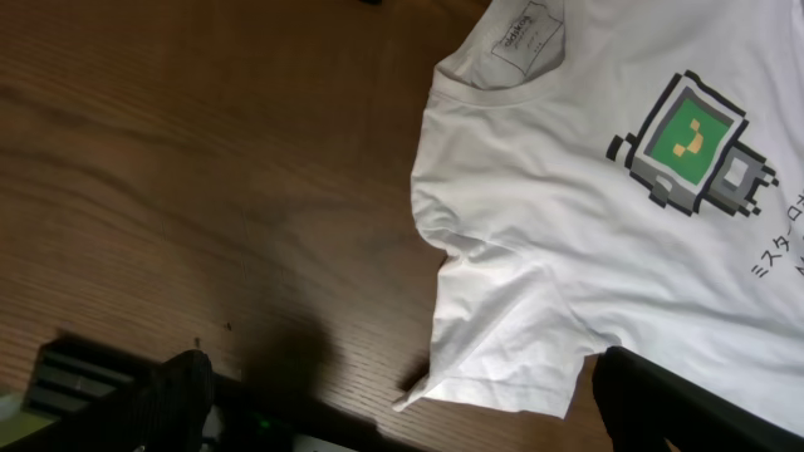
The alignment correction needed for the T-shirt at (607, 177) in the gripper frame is 175 mm right and 45 mm down.
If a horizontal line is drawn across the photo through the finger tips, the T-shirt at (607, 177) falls above it.
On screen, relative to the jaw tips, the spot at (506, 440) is lower.
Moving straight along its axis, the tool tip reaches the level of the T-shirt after 262 mm.
